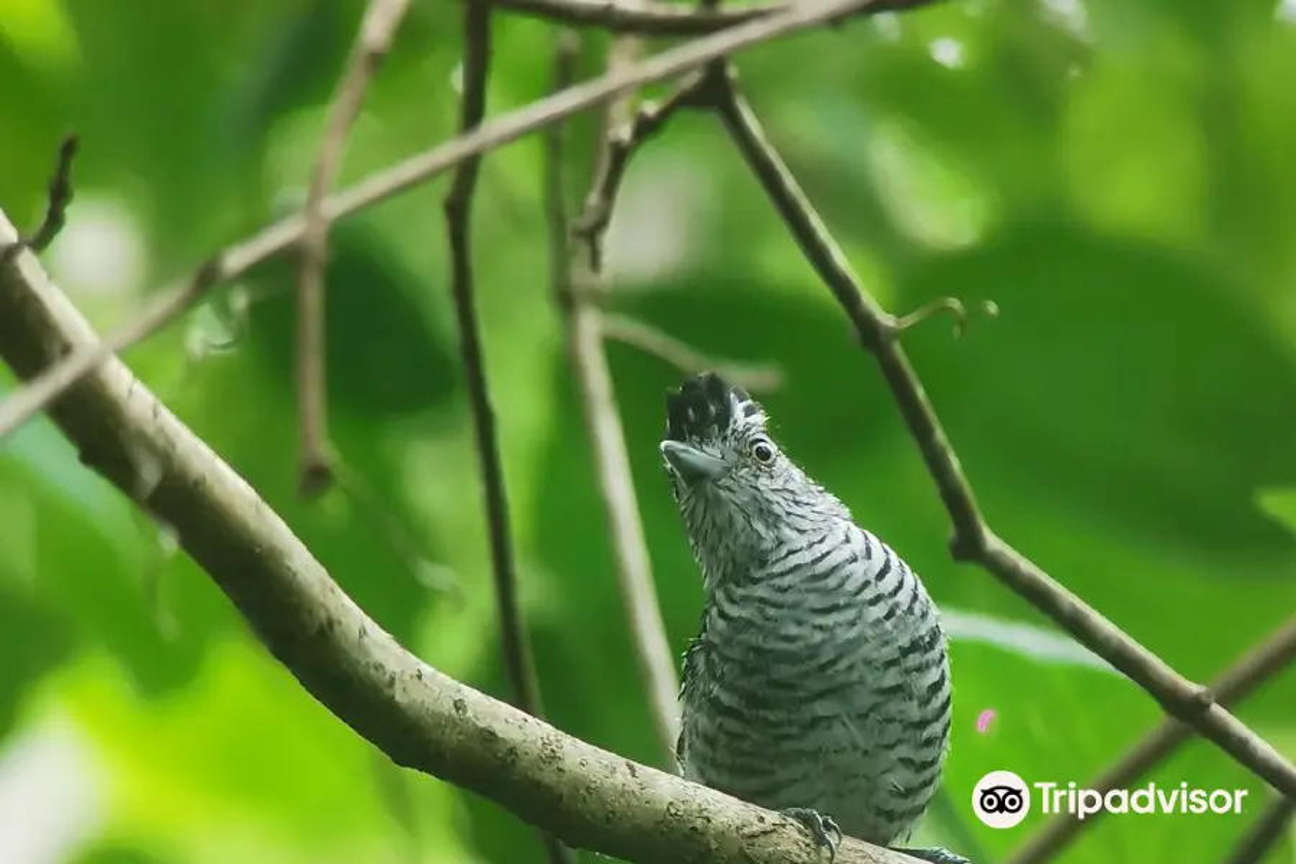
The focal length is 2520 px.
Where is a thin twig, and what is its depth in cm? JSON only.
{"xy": [621, 162], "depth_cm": 55.2}
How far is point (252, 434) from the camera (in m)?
0.624
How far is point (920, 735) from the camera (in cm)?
56.7
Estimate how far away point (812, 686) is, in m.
0.567
